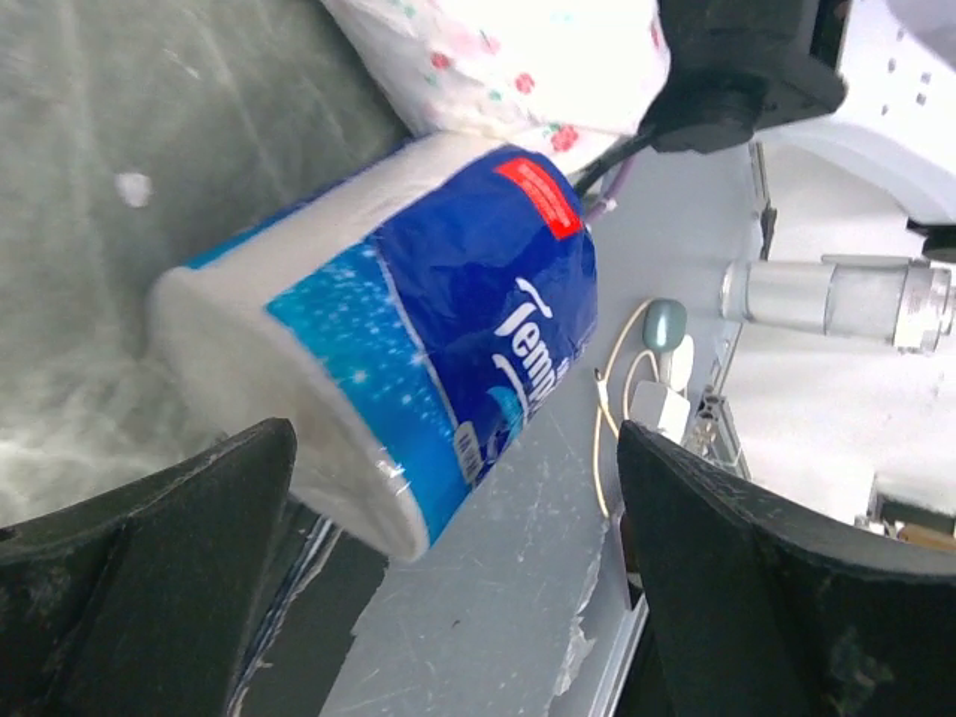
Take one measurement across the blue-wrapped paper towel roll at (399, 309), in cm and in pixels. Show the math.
True size ~ 9.7 cm
Opposite edges: (280, 217), (532, 413)
Size in pixels = sqrt((532 - 280)**2 + (413 - 217)**2) = 319 px
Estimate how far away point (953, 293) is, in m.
0.531
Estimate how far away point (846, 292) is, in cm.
57.5
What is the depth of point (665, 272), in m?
0.524
